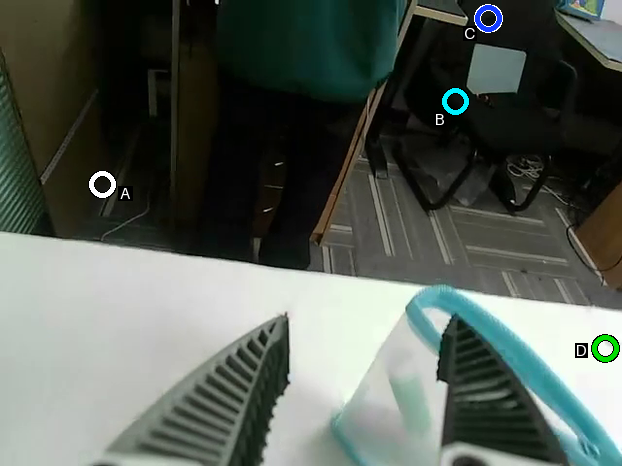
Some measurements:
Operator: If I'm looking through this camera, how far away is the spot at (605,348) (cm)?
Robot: 51 centimetres.
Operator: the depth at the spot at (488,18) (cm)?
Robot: 169 centimetres.
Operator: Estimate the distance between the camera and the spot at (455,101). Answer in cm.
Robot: 167 centimetres.
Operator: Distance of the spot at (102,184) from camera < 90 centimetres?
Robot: No.
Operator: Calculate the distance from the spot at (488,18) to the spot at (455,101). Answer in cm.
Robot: 35 centimetres.
